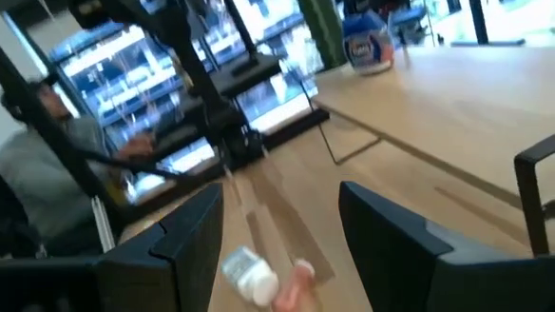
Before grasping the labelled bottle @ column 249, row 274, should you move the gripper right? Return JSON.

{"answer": false}

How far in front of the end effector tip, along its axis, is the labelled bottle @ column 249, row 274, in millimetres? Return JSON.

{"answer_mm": 211}

